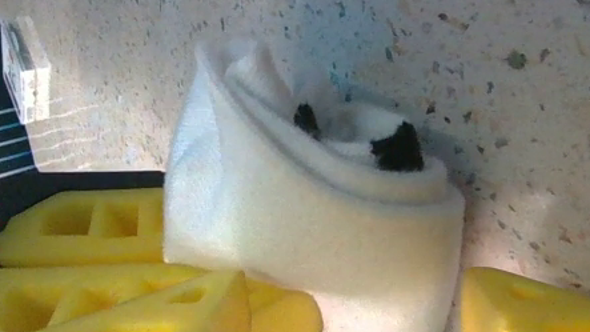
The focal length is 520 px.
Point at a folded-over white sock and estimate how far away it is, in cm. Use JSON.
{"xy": [277, 203], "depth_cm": 8.4}
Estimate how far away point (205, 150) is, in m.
0.095
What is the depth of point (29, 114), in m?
0.469
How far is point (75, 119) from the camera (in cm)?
36.1
